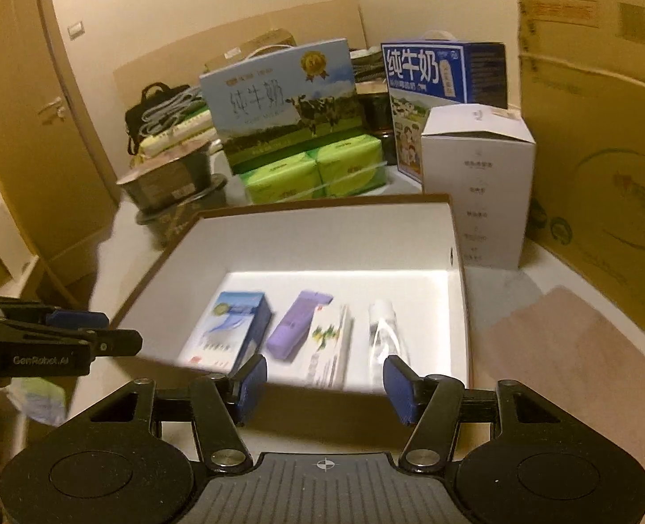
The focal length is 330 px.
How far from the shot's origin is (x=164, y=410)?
3.17 inches

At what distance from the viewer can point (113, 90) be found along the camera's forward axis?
1273mm

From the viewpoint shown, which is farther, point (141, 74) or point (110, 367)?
point (141, 74)

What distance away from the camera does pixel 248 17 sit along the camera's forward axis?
1301 mm

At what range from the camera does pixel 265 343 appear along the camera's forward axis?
0.389 m

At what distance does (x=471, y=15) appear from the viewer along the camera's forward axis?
3.008 ft

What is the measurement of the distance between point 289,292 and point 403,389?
364 millimetres

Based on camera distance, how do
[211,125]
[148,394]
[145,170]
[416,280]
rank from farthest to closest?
1. [211,125]
2. [145,170]
3. [416,280]
4. [148,394]

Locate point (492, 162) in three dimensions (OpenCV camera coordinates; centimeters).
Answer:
(18.9, -11.4, 32.5)

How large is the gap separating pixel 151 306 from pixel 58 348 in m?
0.225

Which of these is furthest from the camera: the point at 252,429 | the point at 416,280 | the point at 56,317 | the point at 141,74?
the point at 141,74

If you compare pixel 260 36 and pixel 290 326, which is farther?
pixel 260 36

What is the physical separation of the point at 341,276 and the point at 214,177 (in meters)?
0.375

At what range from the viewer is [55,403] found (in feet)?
1.924

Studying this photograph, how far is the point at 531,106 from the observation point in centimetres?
33.8

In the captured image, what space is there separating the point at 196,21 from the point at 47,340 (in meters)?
1.729

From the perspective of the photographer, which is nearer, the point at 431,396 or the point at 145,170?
the point at 431,396

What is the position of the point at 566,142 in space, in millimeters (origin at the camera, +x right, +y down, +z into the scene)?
(298, -152, 308)

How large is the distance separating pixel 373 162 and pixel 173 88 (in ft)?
4.212

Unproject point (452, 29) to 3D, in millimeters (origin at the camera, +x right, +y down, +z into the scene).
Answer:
(528, -970, 1045)

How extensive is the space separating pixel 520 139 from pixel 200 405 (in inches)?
14.73

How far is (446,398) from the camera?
79 millimetres

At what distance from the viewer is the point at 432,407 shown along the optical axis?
0.245 feet
